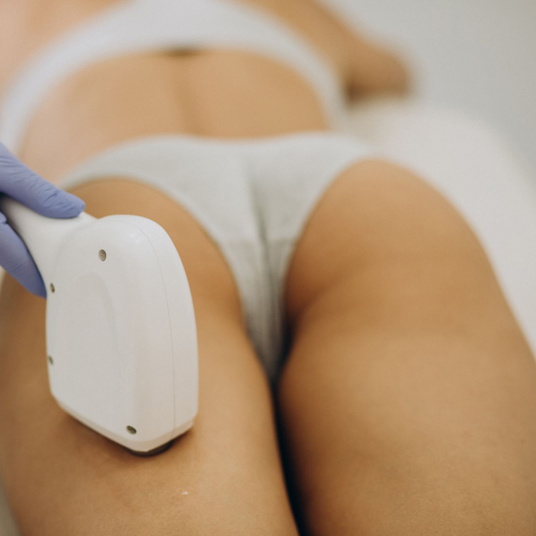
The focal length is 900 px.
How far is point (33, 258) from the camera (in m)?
0.571
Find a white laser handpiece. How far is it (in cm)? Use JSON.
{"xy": [116, 323], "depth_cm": 51.2}
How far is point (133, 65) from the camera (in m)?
0.825
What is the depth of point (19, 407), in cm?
59.4
